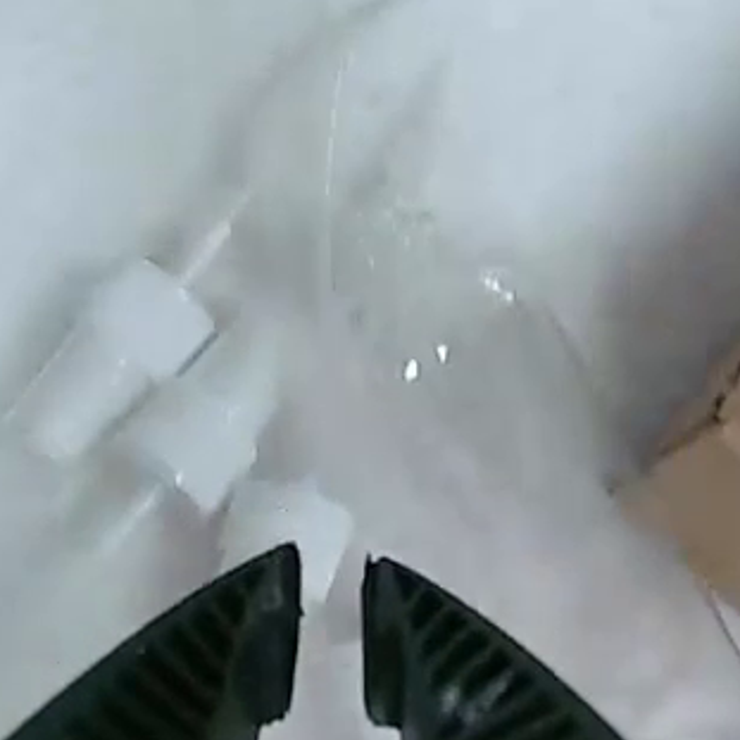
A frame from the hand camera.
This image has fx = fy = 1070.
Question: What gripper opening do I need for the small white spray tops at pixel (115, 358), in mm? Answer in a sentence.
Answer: A gripper closing on the small white spray tops at pixel (115, 358) needs an opening of about 22 millimetres.

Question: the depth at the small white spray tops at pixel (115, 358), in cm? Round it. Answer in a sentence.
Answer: The distance between the lens and the small white spray tops at pixel (115, 358) is 23 centimetres.

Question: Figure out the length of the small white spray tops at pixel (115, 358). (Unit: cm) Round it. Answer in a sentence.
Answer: The estimated length of the small white spray tops at pixel (115, 358) is 5 centimetres.

